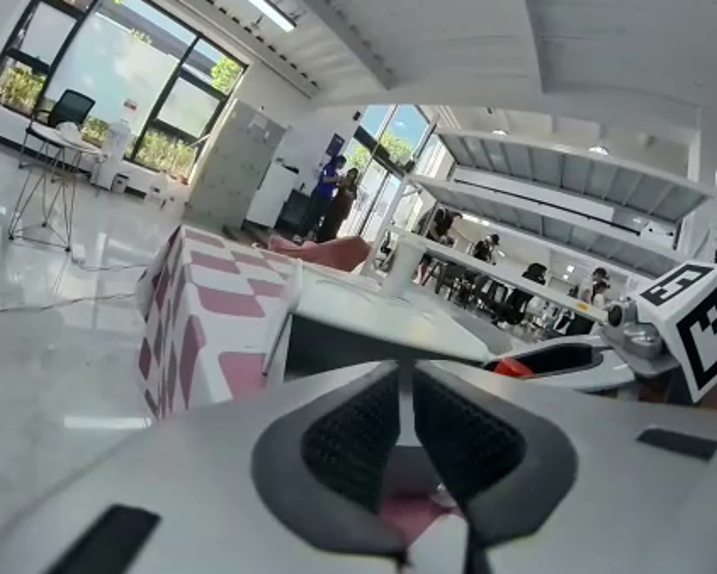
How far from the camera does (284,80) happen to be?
11.674ft

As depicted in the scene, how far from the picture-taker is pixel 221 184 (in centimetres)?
350.4

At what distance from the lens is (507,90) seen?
177.0 centimetres

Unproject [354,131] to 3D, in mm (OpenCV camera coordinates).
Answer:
(-179, -3256, 4817)

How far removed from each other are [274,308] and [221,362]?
164 mm

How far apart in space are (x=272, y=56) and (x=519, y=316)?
542.8 centimetres

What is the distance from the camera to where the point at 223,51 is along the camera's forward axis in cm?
288.6

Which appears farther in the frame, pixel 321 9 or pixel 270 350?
pixel 321 9

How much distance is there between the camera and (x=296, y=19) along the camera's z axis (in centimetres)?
214.5

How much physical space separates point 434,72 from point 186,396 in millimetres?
3376

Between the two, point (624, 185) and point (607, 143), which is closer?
point (624, 185)

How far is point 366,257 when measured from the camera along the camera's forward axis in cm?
197.5

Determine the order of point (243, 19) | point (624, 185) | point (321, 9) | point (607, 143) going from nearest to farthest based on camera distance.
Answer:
point (624, 185) < point (321, 9) < point (243, 19) < point (607, 143)

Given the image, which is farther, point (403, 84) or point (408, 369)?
point (403, 84)

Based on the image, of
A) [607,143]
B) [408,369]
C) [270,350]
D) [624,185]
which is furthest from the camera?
[607,143]

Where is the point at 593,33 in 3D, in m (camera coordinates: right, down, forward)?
(1.621, -1.753, 0.776)

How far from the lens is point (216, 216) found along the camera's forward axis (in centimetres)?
369.7

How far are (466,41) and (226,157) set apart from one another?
3457mm

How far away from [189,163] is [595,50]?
5244mm

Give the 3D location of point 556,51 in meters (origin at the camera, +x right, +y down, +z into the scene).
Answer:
(1.553, -1.865, 1.136)

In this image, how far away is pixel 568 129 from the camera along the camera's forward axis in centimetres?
428.2

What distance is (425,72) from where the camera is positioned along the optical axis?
7.507 ft

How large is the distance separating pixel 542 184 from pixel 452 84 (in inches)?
63.17
